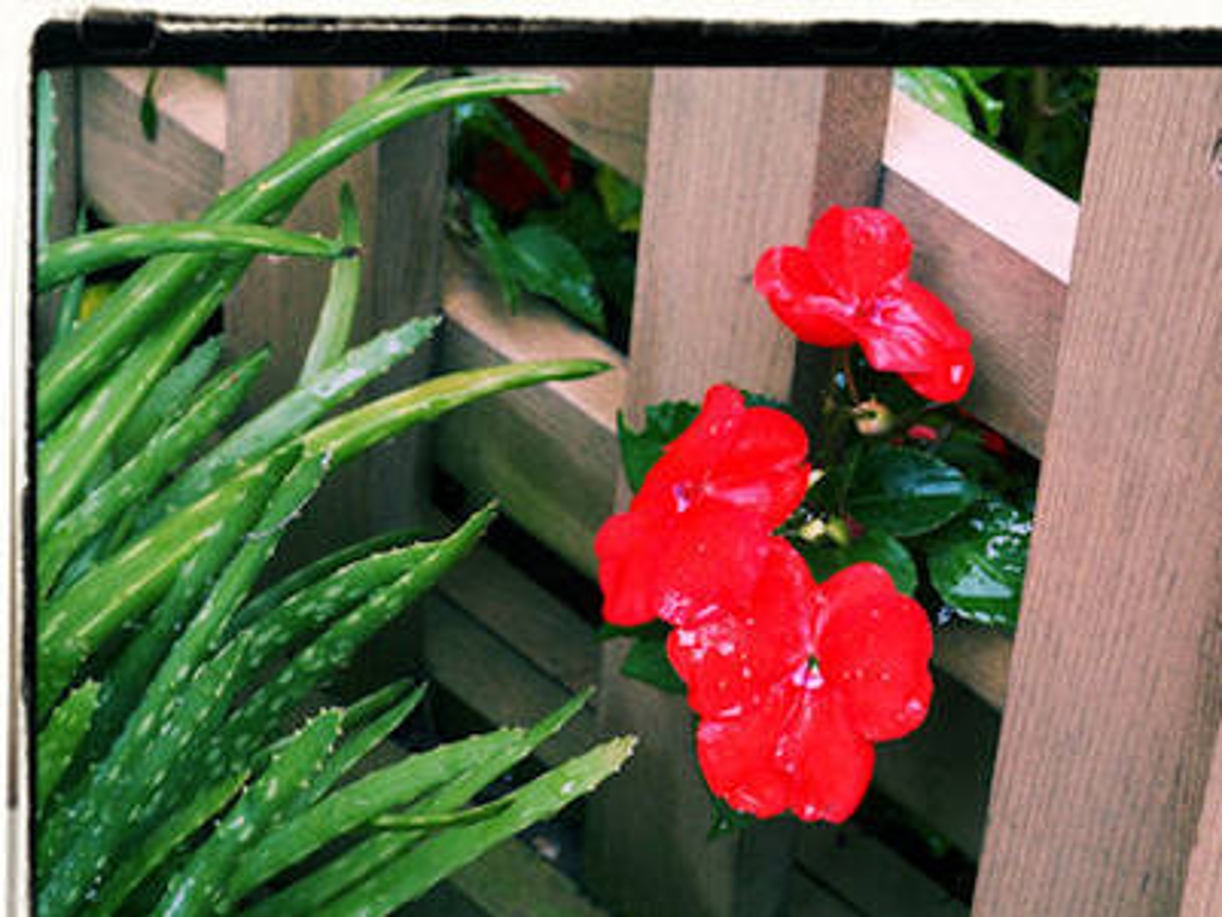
the depth at the vertical wood plank located at [1132, 592]? Measure in centimetres. Reply in plain English. -> Maybe 54.6 centimeters.
Checking: how far is the flower cluster located at [809, 543] from my camera right now? Measure in centimetres. Reply in plain English. -> It's 61.1 centimeters away.
The green leaf located at [245, 208] is how far from the camera? Measure in centimetres. Reply in plain English. -> The green leaf located at [245, 208] sits about 67.0 centimeters away.
Distance of pixel [1177, 446] relative to the vertical wood plank located at [1132, 592]? Measure in centimetres. Reply in plain English. -> It comes to 3.0 centimeters.
The flower cluster located at [809, 543] is how far from the aloe vera plant located at [233, 677]? Measure in centimetres. Reply in plain English. -> My estimate is 12.5 centimeters.
Can you tell how far the aloe vera plant is from the camera? Measure in centimetres. Reply in plain English. -> The depth is 63.6 centimeters.
How far does pixel [108, 159] sit from the green leaf located at [245, 208]? Measure in centimetres. Reply in plain English. -> Around 17.3 centimeters.
Which one is deeper in the image, pixel [1080, 364] or pixel [108, 159]? Reply in plain English. -> It would be pixel [108, 159].
